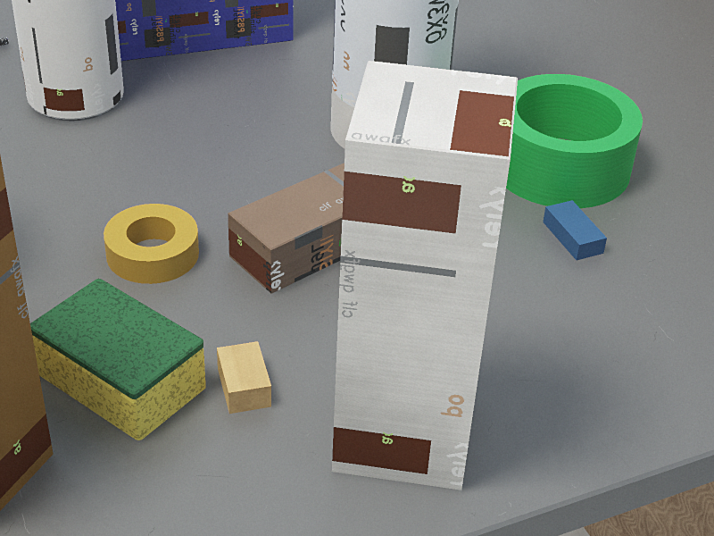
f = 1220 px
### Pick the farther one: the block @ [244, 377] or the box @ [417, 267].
The block, by depth.

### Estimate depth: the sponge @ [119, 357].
Close to 68 centimetres.

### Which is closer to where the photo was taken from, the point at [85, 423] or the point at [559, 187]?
I'd say the point at [85, 423].

